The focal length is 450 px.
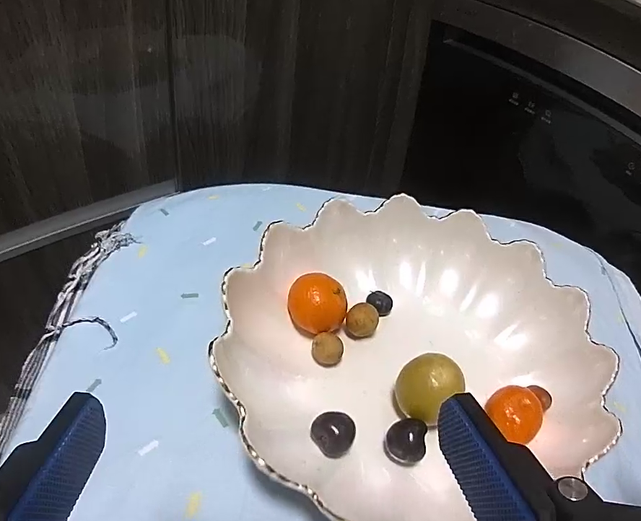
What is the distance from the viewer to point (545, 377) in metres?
0.31

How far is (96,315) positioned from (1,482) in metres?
0.28

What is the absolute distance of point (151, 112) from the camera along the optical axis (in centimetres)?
48.7

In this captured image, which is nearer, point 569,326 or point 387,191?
point 569,326

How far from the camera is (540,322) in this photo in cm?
33.1

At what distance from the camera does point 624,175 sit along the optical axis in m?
0.45

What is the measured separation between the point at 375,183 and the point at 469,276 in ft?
1.57

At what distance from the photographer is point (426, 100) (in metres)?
0.67

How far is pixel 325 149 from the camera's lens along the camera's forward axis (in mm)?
694

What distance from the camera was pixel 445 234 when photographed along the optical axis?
0.38 metres

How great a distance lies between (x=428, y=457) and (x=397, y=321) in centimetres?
11.9

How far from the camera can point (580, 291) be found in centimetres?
31.3

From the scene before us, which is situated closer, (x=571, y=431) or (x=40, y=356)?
(x=571, y=431)

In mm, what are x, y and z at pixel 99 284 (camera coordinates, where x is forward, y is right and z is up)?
(343, -185, -20)

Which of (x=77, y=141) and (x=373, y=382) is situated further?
(x=77, y=141)

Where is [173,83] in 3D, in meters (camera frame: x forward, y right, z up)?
(0.478, -0.169, 0.212)

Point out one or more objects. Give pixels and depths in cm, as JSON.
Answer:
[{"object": "green-yellow fruit", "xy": [429, 384], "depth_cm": 26.7}, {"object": "blueberry", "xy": [378, 301], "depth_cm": 35.4}, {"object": "white scalloped dish", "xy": [458, 247], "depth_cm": 37.3}, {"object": "cloth", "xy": [162, 506], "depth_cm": 22.5}]

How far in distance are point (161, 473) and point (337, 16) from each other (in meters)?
0.58
